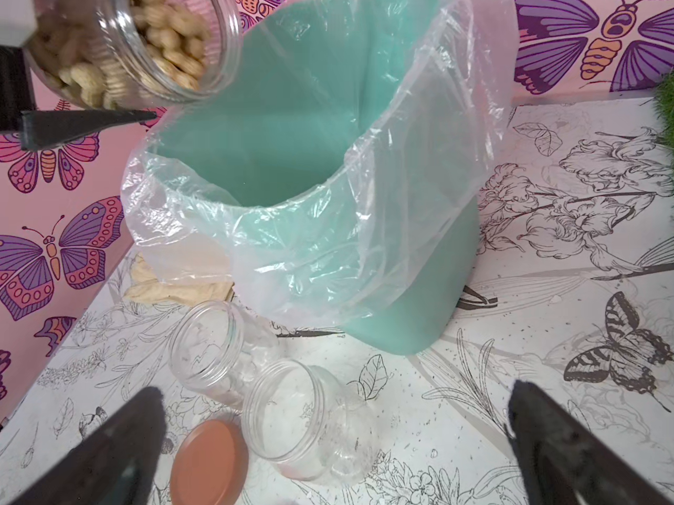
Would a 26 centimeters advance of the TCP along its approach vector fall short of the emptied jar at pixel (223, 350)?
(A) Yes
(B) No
B
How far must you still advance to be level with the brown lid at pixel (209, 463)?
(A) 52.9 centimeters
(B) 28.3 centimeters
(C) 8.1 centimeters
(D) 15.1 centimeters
D
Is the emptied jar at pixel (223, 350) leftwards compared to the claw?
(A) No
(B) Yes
B
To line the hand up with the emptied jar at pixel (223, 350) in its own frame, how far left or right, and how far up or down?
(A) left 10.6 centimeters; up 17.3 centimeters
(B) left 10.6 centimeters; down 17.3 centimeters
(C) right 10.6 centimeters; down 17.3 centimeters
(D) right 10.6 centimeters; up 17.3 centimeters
B
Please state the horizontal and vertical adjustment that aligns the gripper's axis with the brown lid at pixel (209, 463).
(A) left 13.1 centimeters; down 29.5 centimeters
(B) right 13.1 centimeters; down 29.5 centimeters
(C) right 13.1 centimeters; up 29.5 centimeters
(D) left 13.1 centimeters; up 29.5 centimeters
A
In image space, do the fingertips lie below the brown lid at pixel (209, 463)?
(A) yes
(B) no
B
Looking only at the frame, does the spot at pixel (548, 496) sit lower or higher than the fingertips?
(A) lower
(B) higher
A
